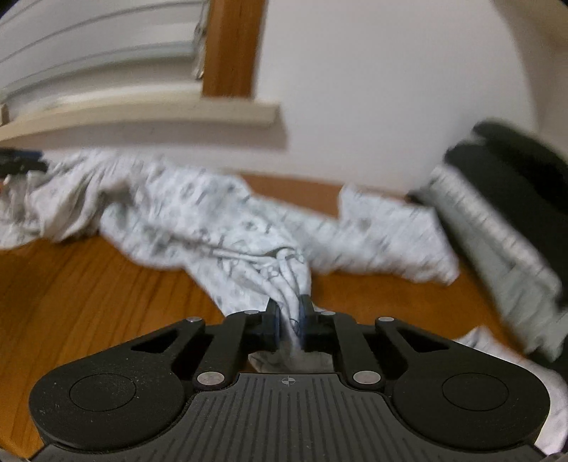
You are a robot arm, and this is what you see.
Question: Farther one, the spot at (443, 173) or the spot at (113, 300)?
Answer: spot at (443, 173)

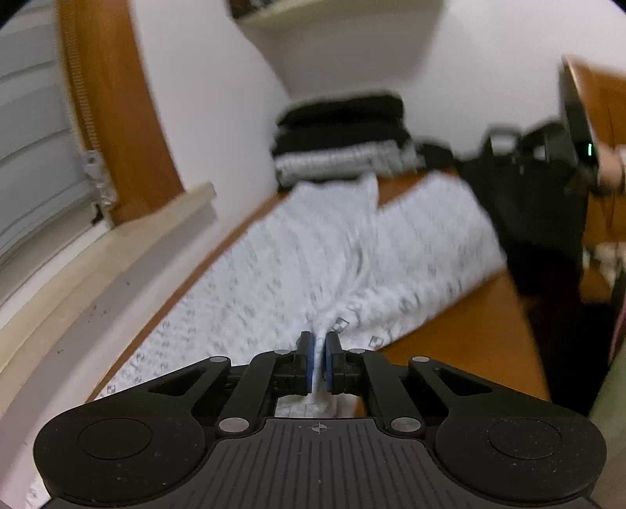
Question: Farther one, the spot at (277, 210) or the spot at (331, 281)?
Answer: spot at (277, 210)

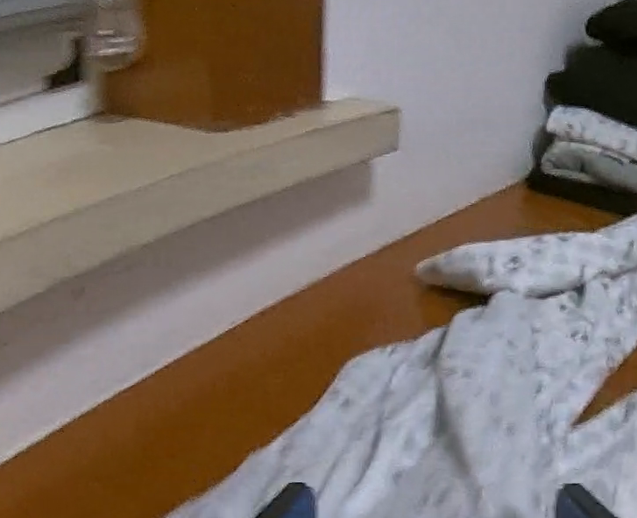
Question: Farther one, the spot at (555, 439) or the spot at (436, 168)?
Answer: spot at (436, 168)

